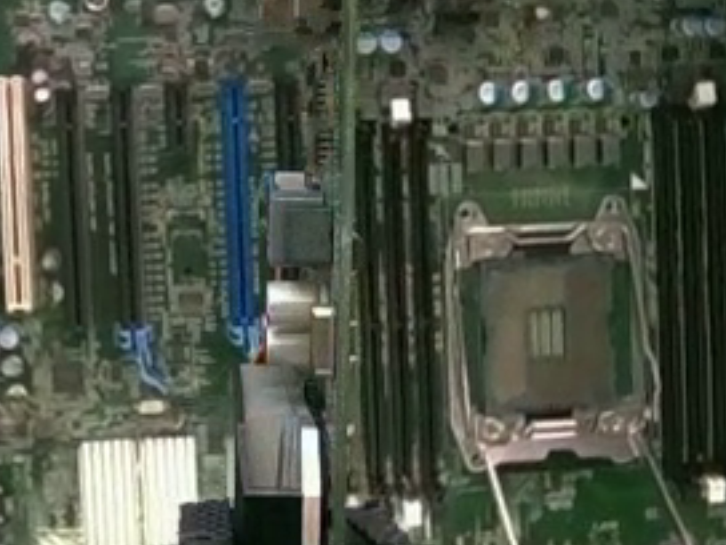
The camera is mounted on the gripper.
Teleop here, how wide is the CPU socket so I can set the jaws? About 77 mm.
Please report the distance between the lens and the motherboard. About 399 mm.
